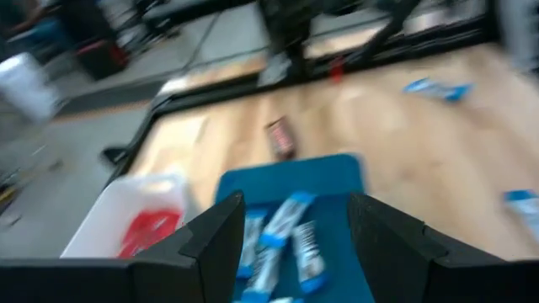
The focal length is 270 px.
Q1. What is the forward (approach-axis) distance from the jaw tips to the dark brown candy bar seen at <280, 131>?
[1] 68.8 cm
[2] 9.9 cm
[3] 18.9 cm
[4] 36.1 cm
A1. 4

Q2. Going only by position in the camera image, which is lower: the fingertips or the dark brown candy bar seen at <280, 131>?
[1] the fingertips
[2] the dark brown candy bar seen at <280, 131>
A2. 1

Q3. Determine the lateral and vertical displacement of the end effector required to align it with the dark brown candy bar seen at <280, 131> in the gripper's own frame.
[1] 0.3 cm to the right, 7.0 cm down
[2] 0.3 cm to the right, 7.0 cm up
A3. 1

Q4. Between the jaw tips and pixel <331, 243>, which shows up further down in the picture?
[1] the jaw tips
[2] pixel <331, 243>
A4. 2

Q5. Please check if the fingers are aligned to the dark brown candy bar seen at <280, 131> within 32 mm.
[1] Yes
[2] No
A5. 2

